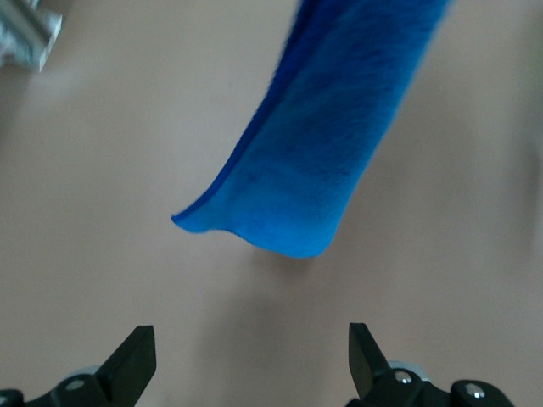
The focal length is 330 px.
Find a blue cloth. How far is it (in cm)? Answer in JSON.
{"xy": [280, 194], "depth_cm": 22.5}
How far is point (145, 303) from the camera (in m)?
0.441
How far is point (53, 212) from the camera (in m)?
0.443
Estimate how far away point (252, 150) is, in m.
0.200
